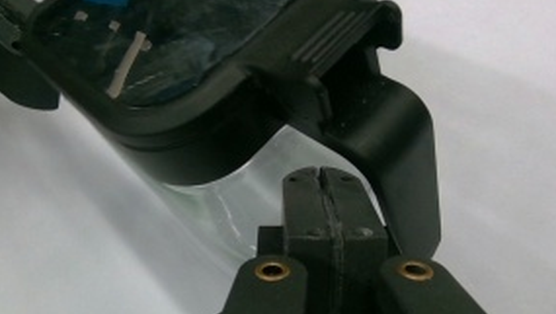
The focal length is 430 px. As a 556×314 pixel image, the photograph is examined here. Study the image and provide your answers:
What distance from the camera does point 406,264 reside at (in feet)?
0.23

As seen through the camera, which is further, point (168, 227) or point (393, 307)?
point (168, 227)

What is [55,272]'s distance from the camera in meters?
0.17

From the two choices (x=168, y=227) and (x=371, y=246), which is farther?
(x=168, y=227)

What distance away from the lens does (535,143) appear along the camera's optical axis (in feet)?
0.50

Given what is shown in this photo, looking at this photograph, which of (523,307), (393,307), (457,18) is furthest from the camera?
(457,18)

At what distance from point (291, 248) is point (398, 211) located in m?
0.02

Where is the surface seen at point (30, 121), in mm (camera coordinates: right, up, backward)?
(-134, 19, -231)

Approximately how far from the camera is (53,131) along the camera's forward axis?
0.729ft

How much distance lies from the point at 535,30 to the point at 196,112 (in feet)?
0.56

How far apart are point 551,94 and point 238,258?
134mm

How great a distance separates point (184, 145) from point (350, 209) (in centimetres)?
3.5

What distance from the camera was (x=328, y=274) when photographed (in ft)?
0.25

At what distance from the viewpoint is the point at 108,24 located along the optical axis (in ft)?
0.33

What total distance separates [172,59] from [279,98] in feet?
0.08

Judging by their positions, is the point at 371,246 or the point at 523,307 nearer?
the point at 371,246

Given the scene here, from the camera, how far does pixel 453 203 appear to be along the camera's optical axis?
146 mm

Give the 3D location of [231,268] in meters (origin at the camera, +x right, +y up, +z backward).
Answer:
(-0.017, -0.041, -0.153)

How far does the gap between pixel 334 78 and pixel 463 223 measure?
0.09 m

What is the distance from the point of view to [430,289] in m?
0.07

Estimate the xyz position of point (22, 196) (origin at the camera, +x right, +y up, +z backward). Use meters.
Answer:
(-0.121, -0.019, -0.200)

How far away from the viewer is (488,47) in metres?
0.18

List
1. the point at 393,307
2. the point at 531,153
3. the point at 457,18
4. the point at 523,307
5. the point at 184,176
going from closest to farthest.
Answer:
1. the point at 393,307
2. the point at 184,176
3. the point at 523,307
4. the point at 531,153
5. the point at 457,18
